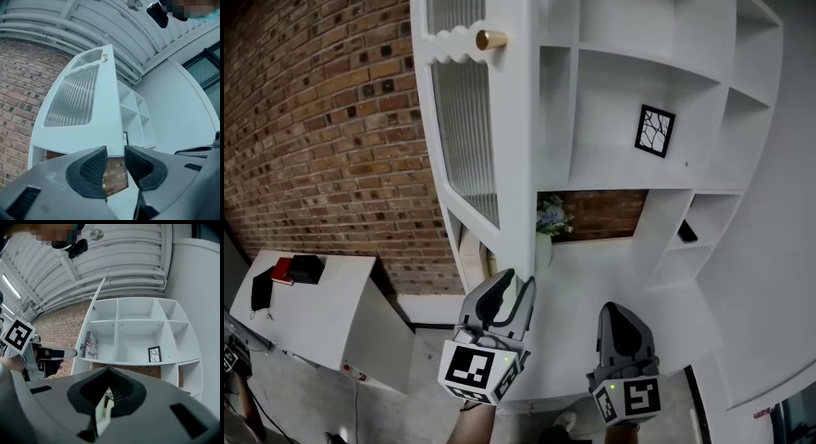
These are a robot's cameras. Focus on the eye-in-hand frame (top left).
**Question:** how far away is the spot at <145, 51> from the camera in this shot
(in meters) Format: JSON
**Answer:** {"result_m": 1.165}

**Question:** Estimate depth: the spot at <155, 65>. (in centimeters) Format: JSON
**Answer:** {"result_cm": 122.1}

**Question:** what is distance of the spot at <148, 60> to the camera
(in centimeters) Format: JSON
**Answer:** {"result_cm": 131.6}

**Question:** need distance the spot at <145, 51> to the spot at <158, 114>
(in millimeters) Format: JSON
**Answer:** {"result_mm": 1346}

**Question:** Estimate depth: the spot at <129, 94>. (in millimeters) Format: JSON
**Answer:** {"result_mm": 834}

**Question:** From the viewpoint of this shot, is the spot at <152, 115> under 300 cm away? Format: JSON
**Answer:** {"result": true}

